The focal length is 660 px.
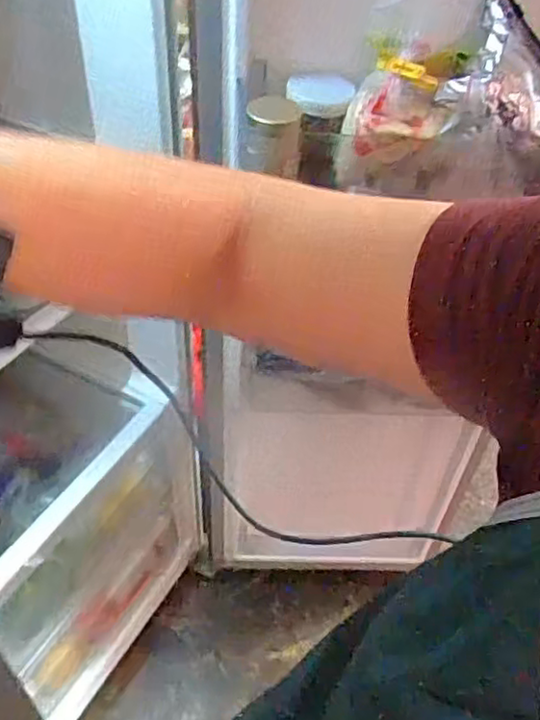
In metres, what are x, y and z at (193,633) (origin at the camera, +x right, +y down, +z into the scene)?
(-0.167, 0.607, 1.471)

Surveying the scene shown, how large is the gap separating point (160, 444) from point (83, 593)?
0.933ft

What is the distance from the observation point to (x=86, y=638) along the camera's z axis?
46.89 inches

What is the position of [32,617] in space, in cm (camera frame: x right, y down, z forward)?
(-37.5, 40.9, 106.6)

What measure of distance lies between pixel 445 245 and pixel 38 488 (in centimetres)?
97.2

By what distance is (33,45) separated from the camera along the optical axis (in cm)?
78.3

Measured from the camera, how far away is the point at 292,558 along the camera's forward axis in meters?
1.45

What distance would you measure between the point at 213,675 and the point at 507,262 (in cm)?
134.8

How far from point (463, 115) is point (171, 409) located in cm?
72.9

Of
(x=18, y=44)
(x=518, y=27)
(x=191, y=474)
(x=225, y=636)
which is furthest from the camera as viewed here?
(x=225, y=636)

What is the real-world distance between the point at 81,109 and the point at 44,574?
0.70 meters

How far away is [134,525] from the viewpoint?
121.7 cm

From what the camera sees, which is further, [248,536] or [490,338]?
[248,536]

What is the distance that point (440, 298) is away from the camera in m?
0.30

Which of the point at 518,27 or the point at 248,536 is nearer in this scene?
the point at 518,27

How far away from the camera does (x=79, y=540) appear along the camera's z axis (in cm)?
110.3

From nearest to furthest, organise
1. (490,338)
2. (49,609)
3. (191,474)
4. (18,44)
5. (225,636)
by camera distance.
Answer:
(490,338) → (18,44) → (49,609) → (191,474) → (225,636)

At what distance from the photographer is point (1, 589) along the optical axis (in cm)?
89.8

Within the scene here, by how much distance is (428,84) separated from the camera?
0.65 meters

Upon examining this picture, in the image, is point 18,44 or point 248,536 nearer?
point 18,44

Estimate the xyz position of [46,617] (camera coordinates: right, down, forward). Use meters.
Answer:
(-0.363, 0.421, 1.096)

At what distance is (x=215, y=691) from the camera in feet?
4.54

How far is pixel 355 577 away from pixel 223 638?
13.20 inches
